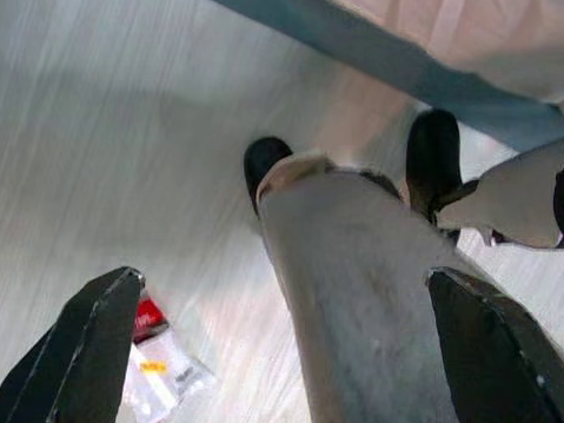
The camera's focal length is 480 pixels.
estimated 3D distance, the pale wooden floor at (50,131) to pixel (128,191): 5 inches
distance between pixel (34,304) and pixel (200,238): 9 inches
deeper of the pale wooden floor at (50,131) and pixel (87,342): the pale wooden floor at (50,131)
which nearer pixel (485,374) or pixel (364,4): pixel (485,374)
distance from camera to pixel (34,304): 24 inches
pixel (200,238) depth estimate: 25 inches
point-to-point distance pixel (233,105)–pixel (485,374): 22 inches
pixel (233,105) observed depth: 24 inches
